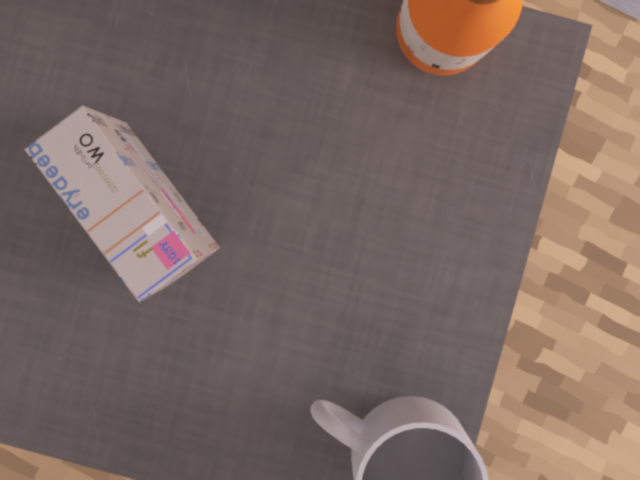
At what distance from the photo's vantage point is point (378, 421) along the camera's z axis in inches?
32.81

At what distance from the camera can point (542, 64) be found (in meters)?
0.881

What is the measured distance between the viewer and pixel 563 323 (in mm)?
886

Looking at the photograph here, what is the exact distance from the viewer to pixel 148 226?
71.7 centimetres

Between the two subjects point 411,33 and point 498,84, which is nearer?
point 411,33

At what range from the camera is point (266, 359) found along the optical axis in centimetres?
88.6

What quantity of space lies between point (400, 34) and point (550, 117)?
11.2 cm

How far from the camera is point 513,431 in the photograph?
888mm

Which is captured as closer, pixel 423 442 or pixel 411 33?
pixel 411 33

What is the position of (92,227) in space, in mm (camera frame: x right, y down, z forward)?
(-117, -6, 717)

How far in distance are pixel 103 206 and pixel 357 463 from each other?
216mm

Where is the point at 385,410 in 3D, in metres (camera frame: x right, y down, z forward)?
(0.040, 0.105, 0.855)

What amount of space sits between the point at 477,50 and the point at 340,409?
0.807ft

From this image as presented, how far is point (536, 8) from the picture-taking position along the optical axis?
880 millimetres

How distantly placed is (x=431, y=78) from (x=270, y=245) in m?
0.147

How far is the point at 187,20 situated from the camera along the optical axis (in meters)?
0.880
